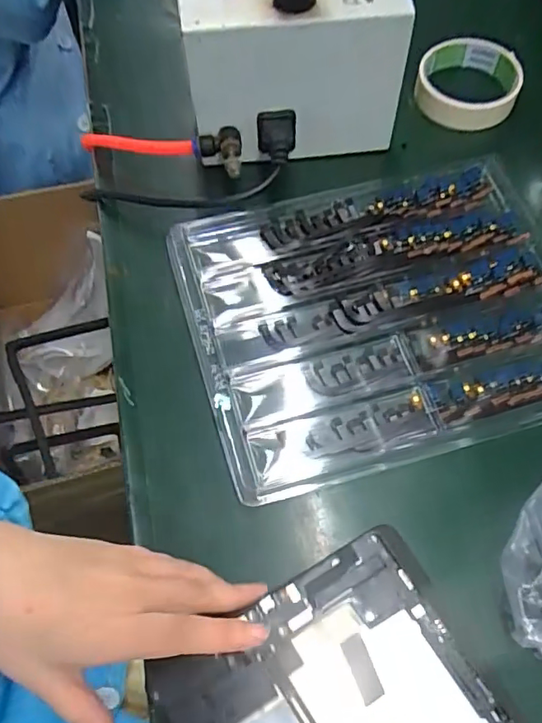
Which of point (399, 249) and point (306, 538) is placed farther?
point (399, 249)

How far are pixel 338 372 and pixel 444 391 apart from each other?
0.073 metres

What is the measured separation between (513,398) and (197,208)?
0.268 metres

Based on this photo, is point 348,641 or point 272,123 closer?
point 348,641

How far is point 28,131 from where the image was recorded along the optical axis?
0.802 m

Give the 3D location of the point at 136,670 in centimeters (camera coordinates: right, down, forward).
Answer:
(-10.9, 25.2, 39.4)

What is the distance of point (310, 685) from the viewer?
0.251 meters

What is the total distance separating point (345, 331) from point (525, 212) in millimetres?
176

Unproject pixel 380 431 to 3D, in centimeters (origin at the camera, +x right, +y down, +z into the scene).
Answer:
(7.3, 4.9, 34.7)

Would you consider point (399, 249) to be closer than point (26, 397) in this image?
Yes

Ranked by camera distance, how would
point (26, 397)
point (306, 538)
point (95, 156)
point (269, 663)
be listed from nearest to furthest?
point (269, 663)
point (306, 538)
point (95, 156)
point (26, 397)

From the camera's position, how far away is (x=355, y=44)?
1.346ft

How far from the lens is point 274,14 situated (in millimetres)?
395

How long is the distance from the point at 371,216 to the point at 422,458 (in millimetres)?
197

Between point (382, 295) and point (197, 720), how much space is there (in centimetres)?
29.6

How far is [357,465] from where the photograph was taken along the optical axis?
1.092 ft

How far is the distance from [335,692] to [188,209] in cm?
34.7

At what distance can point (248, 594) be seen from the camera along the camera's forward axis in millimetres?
277

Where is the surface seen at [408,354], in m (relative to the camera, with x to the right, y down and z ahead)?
(0.097, -0.001, 0.376)

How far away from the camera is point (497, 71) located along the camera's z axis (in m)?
0.519

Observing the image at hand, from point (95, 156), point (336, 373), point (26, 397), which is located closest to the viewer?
point (336, 373)

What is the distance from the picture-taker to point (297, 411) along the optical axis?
35.5cm

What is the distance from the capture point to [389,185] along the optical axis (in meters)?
0.451
